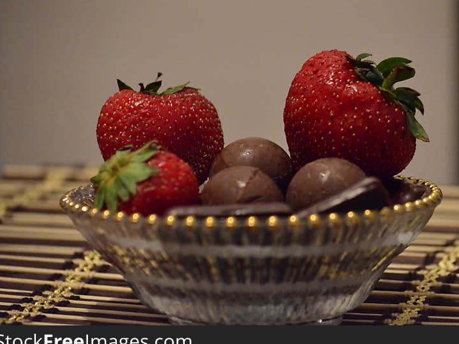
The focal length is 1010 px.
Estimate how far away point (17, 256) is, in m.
0.402
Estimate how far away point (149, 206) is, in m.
0.306
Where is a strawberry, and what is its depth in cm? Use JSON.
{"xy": [353, 113], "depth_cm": 34.2}
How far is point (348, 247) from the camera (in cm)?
29.6
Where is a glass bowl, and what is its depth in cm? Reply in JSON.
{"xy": [253, 258], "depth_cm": 28.9}
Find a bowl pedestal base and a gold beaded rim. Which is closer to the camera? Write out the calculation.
Bowl pedestal base: at (318, 322), depth ≈ 32.0 cm
Gold beaded rim: at (257, 221), depth ≈ 28.4 cm
Compare the depths: 28.4 < 32.0
Closer: gold beaded rim
